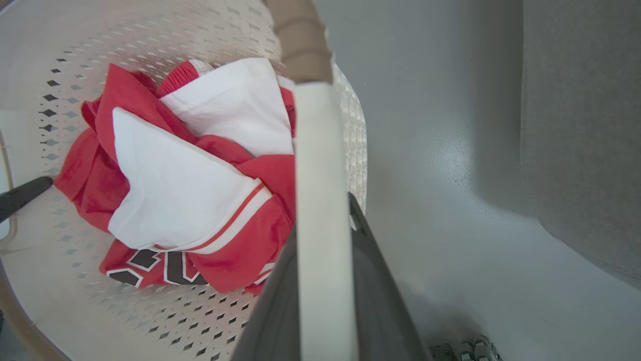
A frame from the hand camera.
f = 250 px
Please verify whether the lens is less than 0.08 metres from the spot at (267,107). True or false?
False

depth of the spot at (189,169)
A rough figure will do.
0.17 metres

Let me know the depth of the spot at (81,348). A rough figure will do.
0.17 metres

